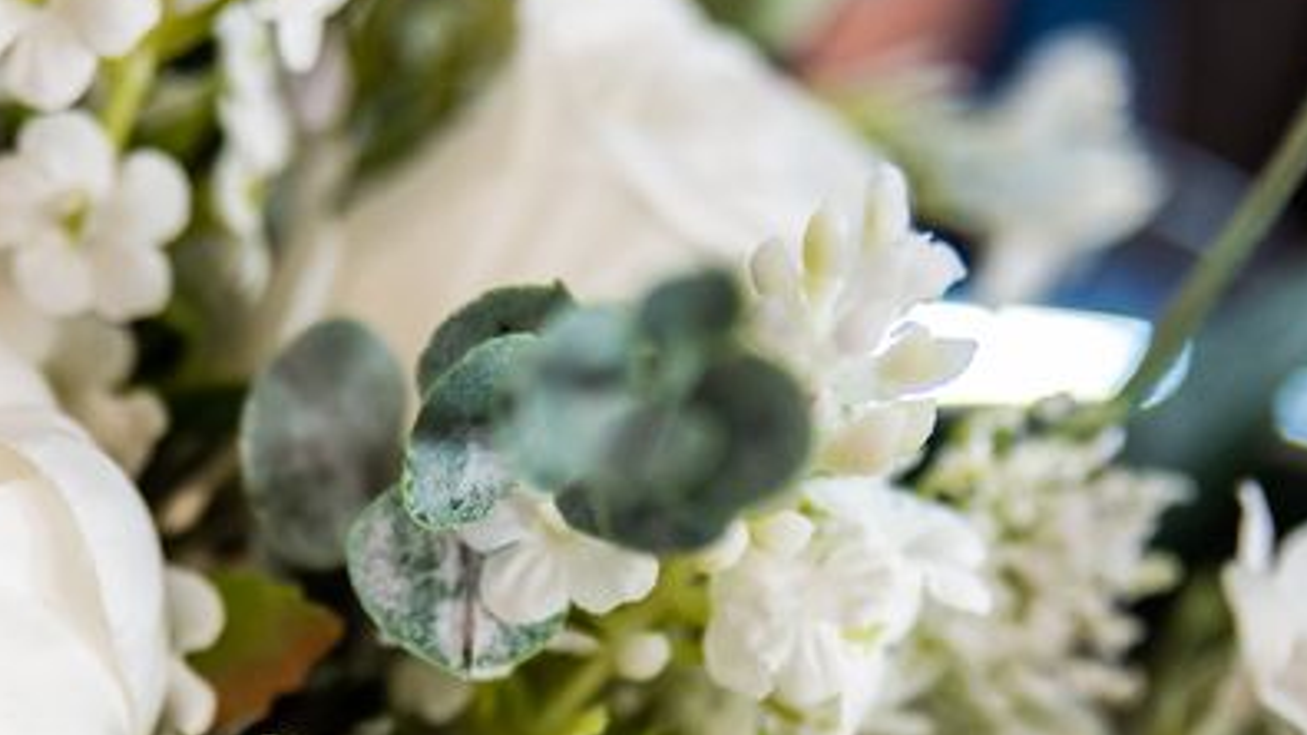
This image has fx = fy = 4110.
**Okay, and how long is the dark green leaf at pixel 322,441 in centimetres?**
1.8 centimetres

